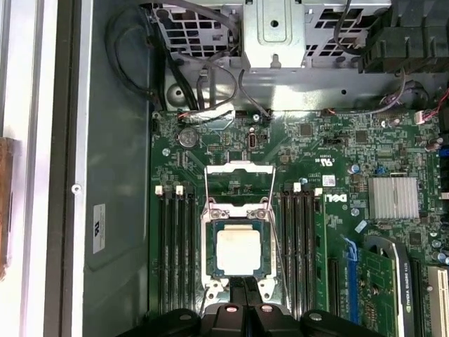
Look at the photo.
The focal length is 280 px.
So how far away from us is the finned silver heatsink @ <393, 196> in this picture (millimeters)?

278 millimeters

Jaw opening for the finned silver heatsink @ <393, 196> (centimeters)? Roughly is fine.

5 centimeters

